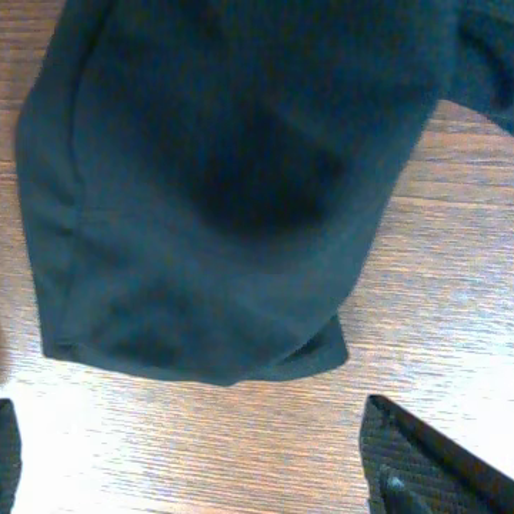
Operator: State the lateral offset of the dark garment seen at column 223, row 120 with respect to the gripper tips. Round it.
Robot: right by 1 centimetre
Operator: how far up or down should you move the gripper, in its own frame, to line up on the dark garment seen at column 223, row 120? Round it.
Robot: up by 5 centimetres
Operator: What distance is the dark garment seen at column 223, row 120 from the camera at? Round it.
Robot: 15 centimetres
